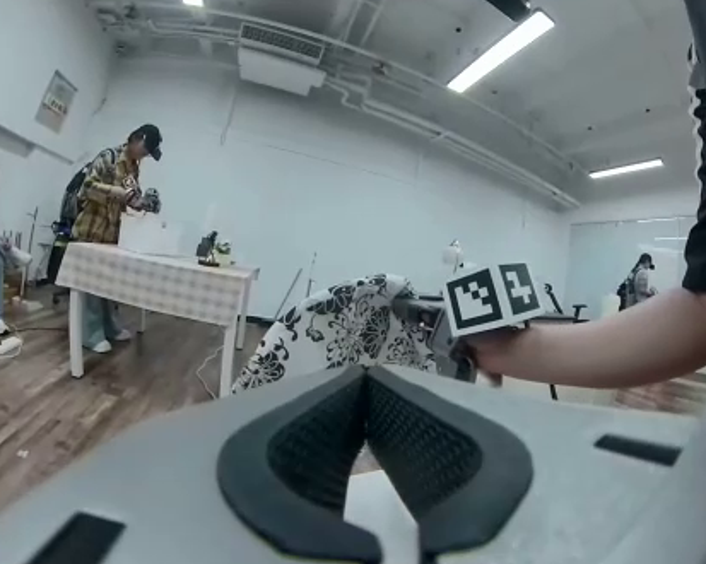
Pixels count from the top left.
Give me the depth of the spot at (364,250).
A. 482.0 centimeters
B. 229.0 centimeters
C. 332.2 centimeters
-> C
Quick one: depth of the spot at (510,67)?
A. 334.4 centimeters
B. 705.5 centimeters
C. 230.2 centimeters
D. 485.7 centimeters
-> C
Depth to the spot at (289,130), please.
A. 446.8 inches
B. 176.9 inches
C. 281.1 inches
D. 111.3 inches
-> D
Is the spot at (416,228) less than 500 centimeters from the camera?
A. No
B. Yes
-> B
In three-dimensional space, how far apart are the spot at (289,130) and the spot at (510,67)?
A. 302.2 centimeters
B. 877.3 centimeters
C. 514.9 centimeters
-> A
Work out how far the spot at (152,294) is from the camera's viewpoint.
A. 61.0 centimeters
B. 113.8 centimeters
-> B
